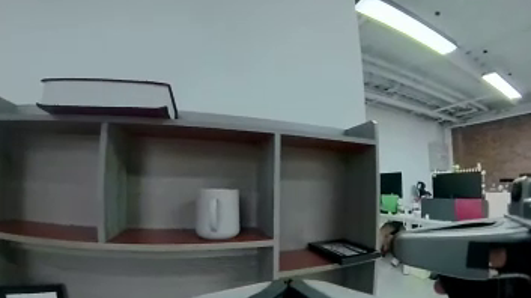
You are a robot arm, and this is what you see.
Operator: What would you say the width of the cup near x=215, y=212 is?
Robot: 80 millimeters
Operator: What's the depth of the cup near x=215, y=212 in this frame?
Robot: 388 millimeters
